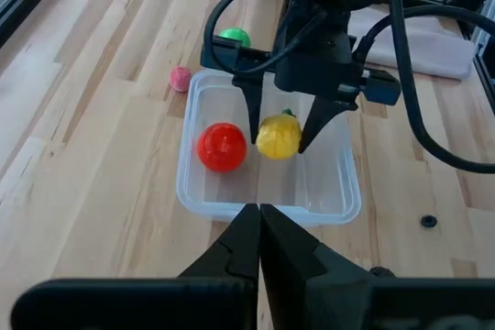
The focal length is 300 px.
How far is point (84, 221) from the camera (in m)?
0.302
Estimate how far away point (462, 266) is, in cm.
33.6
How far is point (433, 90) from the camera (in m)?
0.487
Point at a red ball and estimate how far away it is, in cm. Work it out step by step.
Location: (221, 148)
Endpoints: (200, 160), (243, 135)
Size in pixels = sqrt((243 - 200)^2 + (160 - 135)^2) = 50 px
True size ≈ 5.6 cm
Depth = focal length * true size / size in pixels = 300 * 5.6 / 50 = 33.6 cm
